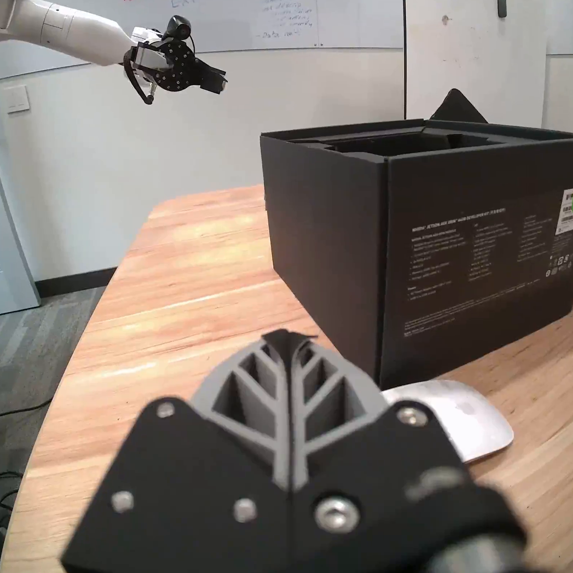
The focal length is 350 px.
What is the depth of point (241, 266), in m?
0.430
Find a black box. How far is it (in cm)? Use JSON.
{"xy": [431, 240], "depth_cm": 18.8}
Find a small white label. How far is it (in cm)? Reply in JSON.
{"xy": [572, 215], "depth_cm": 23.1}
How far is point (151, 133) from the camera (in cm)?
190.6
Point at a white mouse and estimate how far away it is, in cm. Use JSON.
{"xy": [476, 427], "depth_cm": 17.8}
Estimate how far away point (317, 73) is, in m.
2.046
